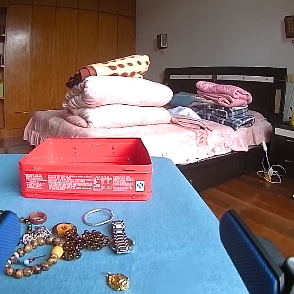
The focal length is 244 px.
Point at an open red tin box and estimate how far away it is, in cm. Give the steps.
Pixel: (86, 175)
Edge pixels: (18, 169), (152, 169)
Size in the image = 152 - 18 = 134 px
Physical size ≈ 24.4 cm
Distance from the camera = focal length * physical size / size in the image = 244 * 24.4 / 134 = 44.4 cm
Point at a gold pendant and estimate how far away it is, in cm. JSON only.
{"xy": [118, 281], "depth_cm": 22.9}
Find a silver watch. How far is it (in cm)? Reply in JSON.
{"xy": [121, 238], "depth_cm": 30.5}
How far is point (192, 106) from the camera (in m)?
2.175
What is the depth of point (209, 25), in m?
2.813
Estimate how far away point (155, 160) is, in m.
0.692
